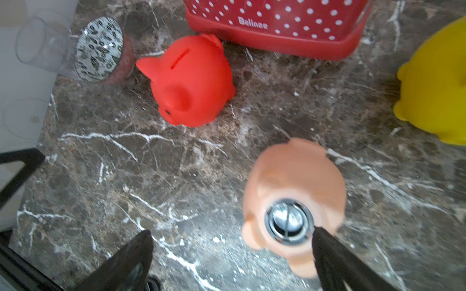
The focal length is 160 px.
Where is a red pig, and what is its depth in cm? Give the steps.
Position in the image: (190, 76)
Opposite edges: (155, 100), (228, 64)
Apparent size = √((228 − 155)² + (100 − 64)²) = 81 px
Physical size ≈ 10.6 cm
Distance = focal length × physical size / apparent size = 160 × 10.6 / 81 = 20.9 cm
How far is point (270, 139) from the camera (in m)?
0.259
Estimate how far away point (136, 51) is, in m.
0.347
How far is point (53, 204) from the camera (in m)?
0.369
